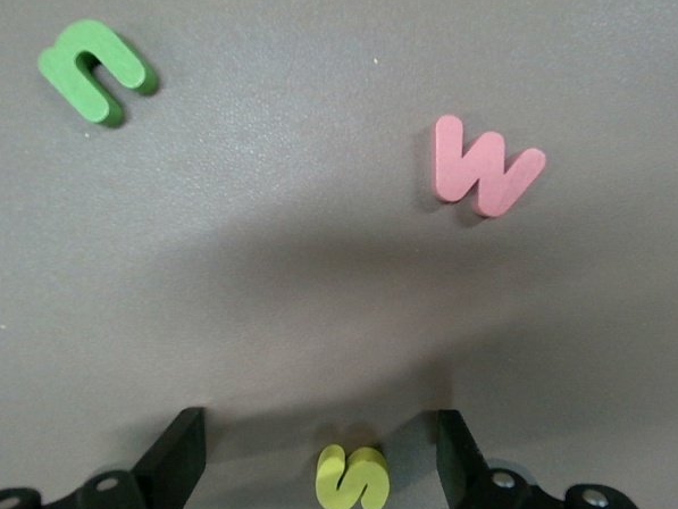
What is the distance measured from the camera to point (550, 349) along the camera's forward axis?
14.6cm

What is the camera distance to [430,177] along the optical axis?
138 mm

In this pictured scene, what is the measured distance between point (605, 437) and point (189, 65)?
0.185 m

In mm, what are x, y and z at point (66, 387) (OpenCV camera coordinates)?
(-89, 43, 144)

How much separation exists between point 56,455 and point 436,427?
0.127m

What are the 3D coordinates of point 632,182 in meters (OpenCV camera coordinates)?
(0.095, -0.023, 0.140)

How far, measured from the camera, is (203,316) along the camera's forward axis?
0.142 meters

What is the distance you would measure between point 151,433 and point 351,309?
78 mm

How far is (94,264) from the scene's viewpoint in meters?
0.139

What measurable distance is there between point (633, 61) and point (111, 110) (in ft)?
0.524

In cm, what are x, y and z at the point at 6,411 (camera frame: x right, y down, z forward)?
(-10.8, 5.1, 14.4)

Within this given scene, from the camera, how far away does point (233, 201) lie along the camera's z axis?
0.138m

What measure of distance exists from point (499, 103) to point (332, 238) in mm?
67

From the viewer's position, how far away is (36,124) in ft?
0.439

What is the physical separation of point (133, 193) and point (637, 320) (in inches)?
6.70

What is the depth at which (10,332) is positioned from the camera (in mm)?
141

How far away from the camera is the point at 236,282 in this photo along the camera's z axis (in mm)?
141

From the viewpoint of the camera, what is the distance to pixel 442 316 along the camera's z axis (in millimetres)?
144
